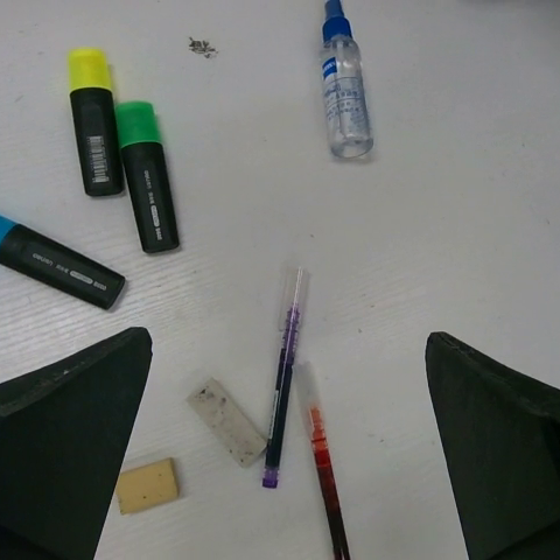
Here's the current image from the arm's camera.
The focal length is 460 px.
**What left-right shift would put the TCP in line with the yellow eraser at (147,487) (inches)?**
Left by 3.2 inches

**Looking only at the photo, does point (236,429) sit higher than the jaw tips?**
No

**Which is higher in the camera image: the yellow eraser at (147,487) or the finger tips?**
The finger tips

